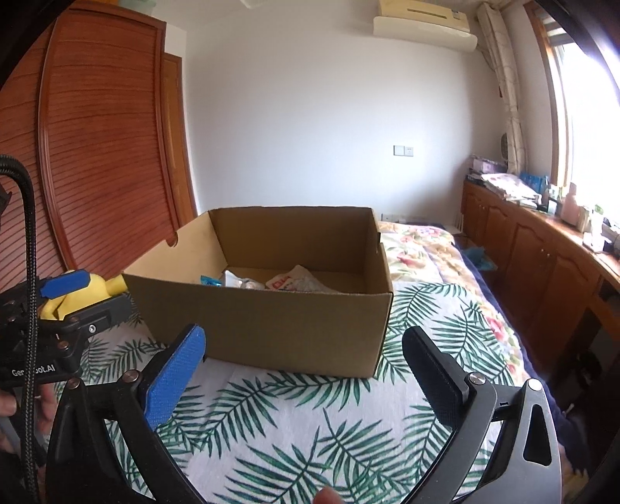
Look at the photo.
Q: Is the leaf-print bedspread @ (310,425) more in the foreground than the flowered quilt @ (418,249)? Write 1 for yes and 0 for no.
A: 1
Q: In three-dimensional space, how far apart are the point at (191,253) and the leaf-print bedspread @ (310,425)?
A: 31.2cm
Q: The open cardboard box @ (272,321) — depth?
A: 20.6cm
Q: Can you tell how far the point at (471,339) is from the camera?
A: 25.2cm
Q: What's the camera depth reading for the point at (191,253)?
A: 36.8cm
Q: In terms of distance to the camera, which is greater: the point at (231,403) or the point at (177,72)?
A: The point at (177,72)
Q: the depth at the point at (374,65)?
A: 138.0cm
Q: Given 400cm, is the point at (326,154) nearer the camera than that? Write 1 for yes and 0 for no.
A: 1
